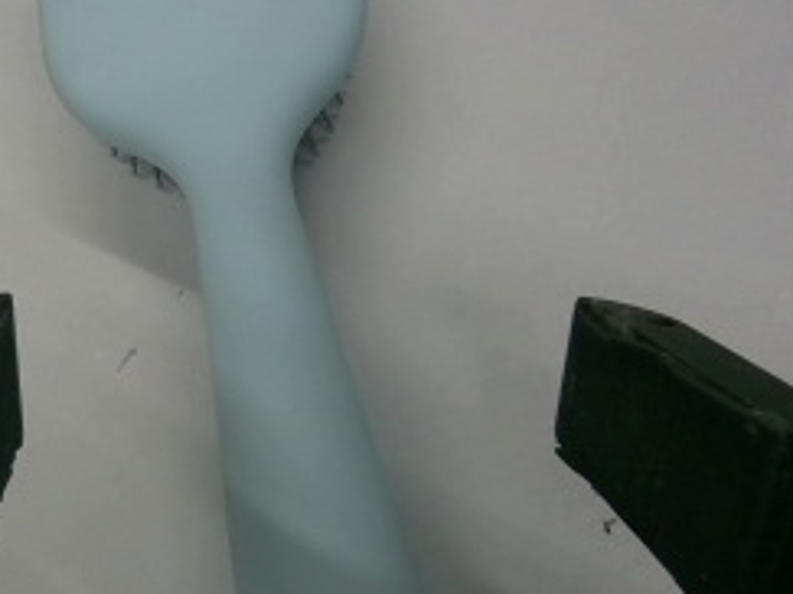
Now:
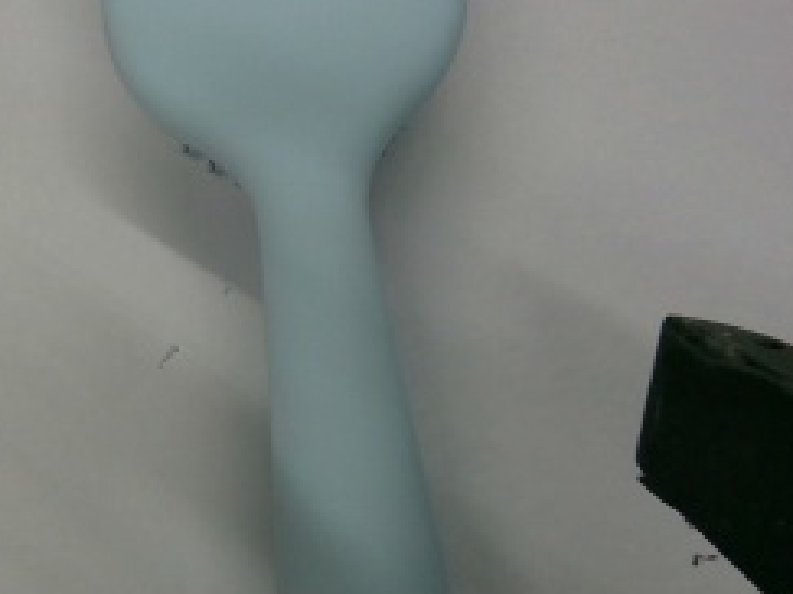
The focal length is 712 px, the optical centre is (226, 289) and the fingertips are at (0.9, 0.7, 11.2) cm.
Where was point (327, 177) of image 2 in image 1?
[250, 160]
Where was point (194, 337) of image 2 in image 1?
[150, 339]
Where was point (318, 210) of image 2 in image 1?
[241, 189]
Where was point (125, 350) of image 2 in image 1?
[86, 358]
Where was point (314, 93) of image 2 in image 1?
[230, 86]
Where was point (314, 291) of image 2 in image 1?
[243, 261]
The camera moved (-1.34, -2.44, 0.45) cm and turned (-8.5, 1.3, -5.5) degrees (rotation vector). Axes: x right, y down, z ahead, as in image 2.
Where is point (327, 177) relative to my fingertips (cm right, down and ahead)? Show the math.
Match in image 1: (250, 160)
Lens distortion: small
Without the rotation = (250, 160) rotated by (8.5, -1.3, 5.5) degrees = (252, 50)
Parallax in y = 50 - 177 = -127 px
Pixels from centre = 50 - 289 = -239 px
Depth = (focal length * move down - pixels from centre * move ahead) / parallax = (712 * (-2.44) - (-239) * 0.45) / (-127) = (-1737.28 - (-107.55)) / (-127) = -1629.73 / (-127) = 12.8 cm
Right of the camera = (x - centre x) * depth / focal length = (327 - 226) * 12.8 / 712 = 1.8 cm
Down from the camera = (y - centre y) * depth / focal length = (177 - 289) * 12.8 / 712 = -2.0 cm
From the fingertips = (right, down, depth) - fingertips = (1.8, -2.0, 12.8) - (0.9, 0.7, 11.2) = (0.9, -2.7, 1.6) cm
Would closing now pinch that exact spot? no
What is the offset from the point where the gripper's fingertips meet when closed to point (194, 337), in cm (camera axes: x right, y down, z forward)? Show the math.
Match in image 1: (150, 339)
Lens distortion: small
Without the rotation = (150, 339) rotated by (8.5, -1.3, 5.5) degrees = (134, 225)
Parallax in y = 225 - 337 = -112 px
Pixels from centre = 225 - 289 = -64 px
Depth = (focal length * move down - pixels from centre * move ahead) / parallax = (712 * (-2.44) - (-64) * 0.45) / (-112) = (-1737.28 - (-28.8)) / (-112) = -1708.48 / (-112) = 15.3 cm
Right of the camera = (x - centre x) * depth / focal length = (194 - 226) * 15.3 / 712 = -0.7 cm
Down from the camera = (y - centre y) * depth / focal length = (337 - 289) * 15.3 / 712 = 1.0 cm
From the fingertips = (right, down, depth) - fingertips = (-0.7, 1.0, 15.3) - (0.9, 0.7, 11.2) = (-1.6, 0.3, 4.1) cm
Would closing now pinch that exact spot? no
